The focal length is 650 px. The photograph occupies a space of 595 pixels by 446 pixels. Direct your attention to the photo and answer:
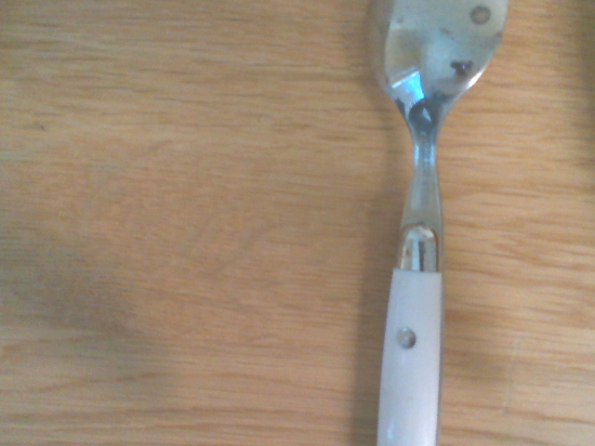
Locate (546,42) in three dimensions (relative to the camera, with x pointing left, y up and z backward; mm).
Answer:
(-65, 47, -170)

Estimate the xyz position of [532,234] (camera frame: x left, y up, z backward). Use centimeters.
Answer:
(-6.1, -0.3, -17.2)

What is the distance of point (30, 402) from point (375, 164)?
0.355 ft

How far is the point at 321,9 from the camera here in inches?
6.61

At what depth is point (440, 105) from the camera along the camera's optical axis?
15.7 centimetres

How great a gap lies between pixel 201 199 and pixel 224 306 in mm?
29

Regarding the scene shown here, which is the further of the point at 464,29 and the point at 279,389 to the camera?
the point at 279,389

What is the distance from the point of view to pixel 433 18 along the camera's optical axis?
15.2 centimetres

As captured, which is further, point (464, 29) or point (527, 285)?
point (527, 285)

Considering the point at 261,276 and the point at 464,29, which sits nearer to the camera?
the point at 464,29

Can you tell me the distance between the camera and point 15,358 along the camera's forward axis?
0.172 meters

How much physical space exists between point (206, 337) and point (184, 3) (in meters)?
0.086

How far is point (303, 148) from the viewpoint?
17.0cm

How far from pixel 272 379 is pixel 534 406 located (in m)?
0.069

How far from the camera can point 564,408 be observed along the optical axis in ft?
0.574

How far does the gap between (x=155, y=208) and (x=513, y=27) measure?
10.4 cm

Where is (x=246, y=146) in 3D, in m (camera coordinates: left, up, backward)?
(0.013, 0.020, -0.170)

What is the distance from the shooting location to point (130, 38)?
16.8cm

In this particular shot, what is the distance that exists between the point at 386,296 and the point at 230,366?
0.146ft

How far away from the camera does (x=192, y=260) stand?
171mm

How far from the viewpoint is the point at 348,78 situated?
169mm
